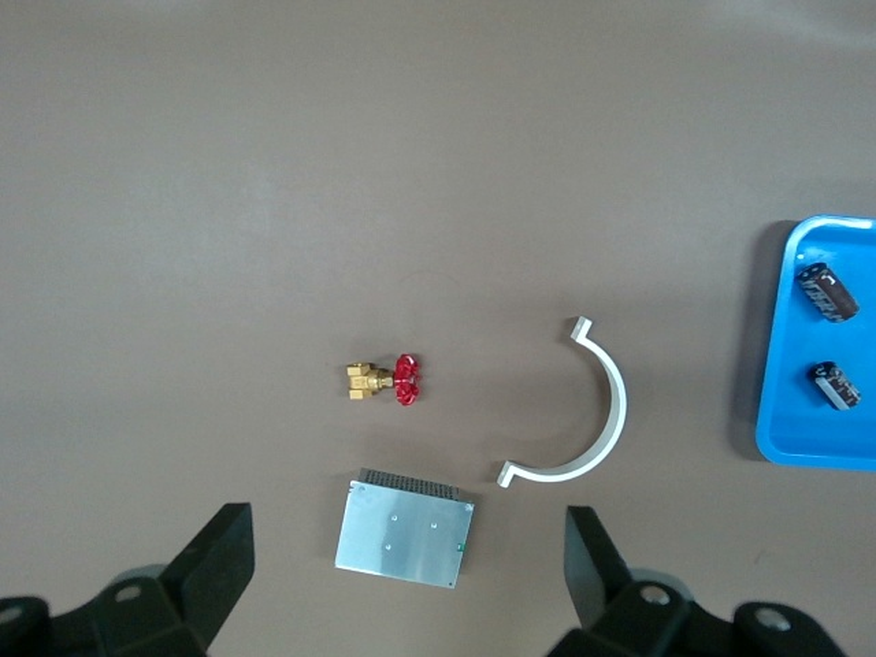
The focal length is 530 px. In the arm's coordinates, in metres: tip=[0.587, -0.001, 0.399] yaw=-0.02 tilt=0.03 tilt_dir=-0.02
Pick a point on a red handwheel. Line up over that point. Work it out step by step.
Red handwheel: at (405, 377)
Going straight down, the gripper lands at: (422, 359)
Error right in the image ≈ -0.016 m
Error up in the image ≈ -0.012 m
Image right, in the arm's axes = (cos(yaw), sin(yaw)) = (cos(-0.02), sin(-0.02)) = (1.000, -0.020)
Image up, in the arm's axes = (-sin(yaw), cos(yaw)) = (0.020, 1.000)
Move = error right * image right + error up * image up = -0.016 * (1.000, -0.020) + (-0.012) * (0.020, 1.000) = (-0.016, -0.012) m
Target = tip + move = (0.587, -0.001) + (-0.016, -0.012) = (0.571, -0.013) m
Distance to move = sqrt((-0.016)^2 + (-0.012)^2) = 0.02000 m
Lined up before moving (within 0.02 m)? 0.02000 >= 0.02, so no
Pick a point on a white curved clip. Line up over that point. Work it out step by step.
White curved clip: at (607, 441)
Going straight down, the gripper lands at: (422, 359)
Error right in the image ≈ 0.195 m
Error up in the image ≈ -0.089 m
Image right, in the arm's axes = (cos(yaw), sin(yaw)) = (cos(-0.02), sin(-0.02)) = (1.000, -0.020)
Image up, in the arm's axes = (-sin(yaw), cos(yaw)) = (0.020, 1.000)
Move = error right * image right + error up * image up = 0.195 * (1.000, -0.020) + (-0.089) * (0.020, 1.000) = (0.193, -0.093) m
Target = tip + move = (0.587, -0.001) + (0.193, -0.093) = (0.780, -0.094) m
Distance to move = sqrt(0.193^2 + (-0.093)^2) = 0.214 m
Lined up before moving (within 0.02 m)? 0.214 >= 0.02, so no
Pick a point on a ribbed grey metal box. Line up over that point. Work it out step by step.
Ribbed grey metal box: at (405, 523)
Going straight down, the gripper lands at: (422, 359)
Error right in the image ≈ -0.020 m
Error up in the image ≈ -0.167 m
Image right, in the arm's axes = (cos(yaw), sin(yaw)) = (cos(-0.02), sin(-0.02)) = (1.000, -0.020)
Image up, in the arm's axes = (-sin(yaw), cos(yaw)) = (0.020, 1.000)
Move = error right * image right + error up * image up = -0.020 * (1.000, -0.020) + (-0.167) * (0.020, 1.000) = (-0.023, -0.167) m
Target = tip + move = (0.587, -0.001) + (-0.023, -0.167) = (0.564, -0.168) m
Distance to move = sqrt((-0.023)^2 + (-0.167)^2) = 0.169 m
Lined up before moving (within 0.02 m)? 0.169 >= 0.02, so no
